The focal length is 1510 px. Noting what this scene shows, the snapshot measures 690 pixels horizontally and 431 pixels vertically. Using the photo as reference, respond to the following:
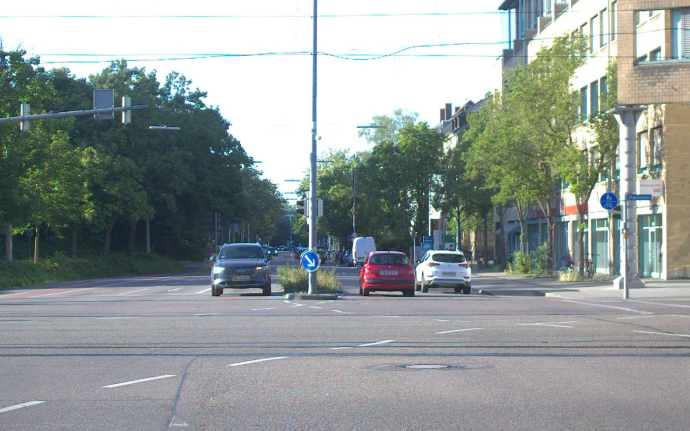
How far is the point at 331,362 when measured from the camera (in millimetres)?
17849

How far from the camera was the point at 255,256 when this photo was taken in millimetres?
49092

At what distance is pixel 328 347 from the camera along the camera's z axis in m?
20.3

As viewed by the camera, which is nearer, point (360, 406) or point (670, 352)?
point (360, 406)

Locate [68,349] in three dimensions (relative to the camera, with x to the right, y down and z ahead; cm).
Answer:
(-368, 177, 2005)

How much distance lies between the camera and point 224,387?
48.0 ft

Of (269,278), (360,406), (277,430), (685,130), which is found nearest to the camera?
(277,430)

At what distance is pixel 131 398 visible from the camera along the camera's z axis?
13.6 m

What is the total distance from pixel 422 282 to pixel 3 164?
34764 mm

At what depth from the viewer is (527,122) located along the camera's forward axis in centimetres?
7736

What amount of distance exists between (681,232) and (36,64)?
1173 inches

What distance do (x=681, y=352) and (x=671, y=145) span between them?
50.6 m

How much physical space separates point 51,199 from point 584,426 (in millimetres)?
67512

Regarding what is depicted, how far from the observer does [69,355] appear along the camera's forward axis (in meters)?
19.1

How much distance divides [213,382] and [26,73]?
182 ft

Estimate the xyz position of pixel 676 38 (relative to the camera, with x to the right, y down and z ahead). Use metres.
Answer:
(14.56, -7.73, 66.92)

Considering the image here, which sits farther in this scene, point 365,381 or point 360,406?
point 365,381

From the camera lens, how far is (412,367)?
55.6 ft

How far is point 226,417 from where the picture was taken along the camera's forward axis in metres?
12.2

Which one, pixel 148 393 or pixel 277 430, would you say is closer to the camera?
pixel 277 430

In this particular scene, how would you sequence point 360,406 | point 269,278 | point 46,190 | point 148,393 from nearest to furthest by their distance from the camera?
point 360,406 < point 148,393 < point 269,278 < point 46,190

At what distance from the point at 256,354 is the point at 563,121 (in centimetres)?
5033

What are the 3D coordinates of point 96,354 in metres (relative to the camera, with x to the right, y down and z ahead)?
(-3.15, 1.75, 19.16)
